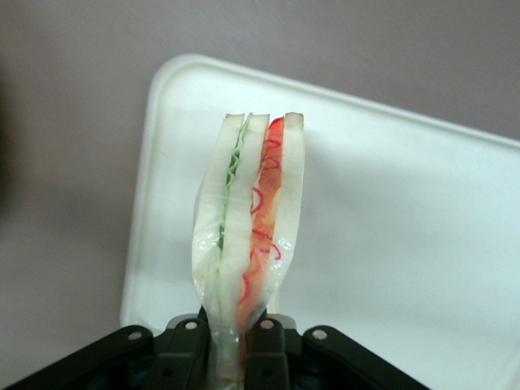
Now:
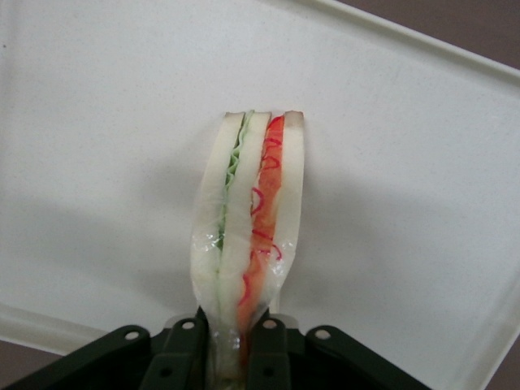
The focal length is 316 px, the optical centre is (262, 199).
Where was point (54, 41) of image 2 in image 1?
[202, 148]
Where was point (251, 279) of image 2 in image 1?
moved
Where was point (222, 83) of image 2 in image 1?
[323, 169]
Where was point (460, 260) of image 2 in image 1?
[507, 284]
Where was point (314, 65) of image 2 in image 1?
[392, 152]
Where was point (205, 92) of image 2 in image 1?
[310, 176]
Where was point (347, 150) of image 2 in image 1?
[417, 210]
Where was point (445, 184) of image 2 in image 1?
[494, 230]
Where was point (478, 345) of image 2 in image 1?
out of view
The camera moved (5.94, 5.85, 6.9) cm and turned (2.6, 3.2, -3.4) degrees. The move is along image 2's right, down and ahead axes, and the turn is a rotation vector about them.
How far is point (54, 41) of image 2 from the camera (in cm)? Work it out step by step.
Same point in image 1: (202, 148)
Lens distortion: small
Without the rotation = (202, 148) rotated by (-2.6, -3.2, 3.4) degrees = (187, 158)
Shift in x = 187 - 54 = 133 px
Pixels from centre = 187 - 262 = -75 px
Depth = (focal length · move right - pixels from centre · move ahead) / shift = (316 · 5.94 - (-75) · 6.9) / 133 = (1877.04 - (-517.5)) / 133 = 2394.54 / 133 = 18.0 cm
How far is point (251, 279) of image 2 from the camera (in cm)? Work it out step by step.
Same point in image 1: it moved, so can't triangulate
Depth by eye ≈ 12.7 cm
